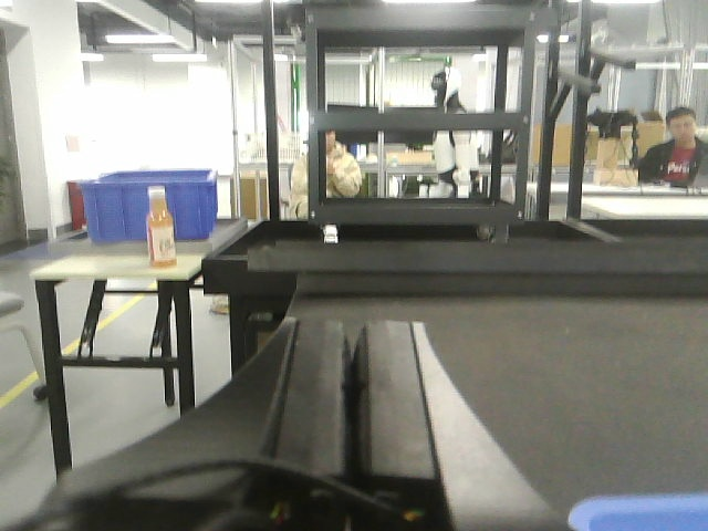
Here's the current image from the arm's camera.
less depth (the blue tray near 644,512 vs the deep blue bin near 149,204): blue tray
less depth (the side table near 123,267 vs the spot at pixel 555,95): side table near 123,267
less depth (the spot at pixel 689,451 vs the spot at pixel 177,508): spot at pixel 177,508
less depth (the spot at pixel 585,455 vs the spot at pixel 447,211): spot at pixel 585,455
less depth (the spot at pixel 513,415 vs the spot at pixel 456,496): spot at pixel 456,496
direct distance the spot at pixel 513,415–the blue tray near 644,512 (m): 0.194
est. distance the spot at pixel 555,95 to the side table near 123,267 (m): 1.500
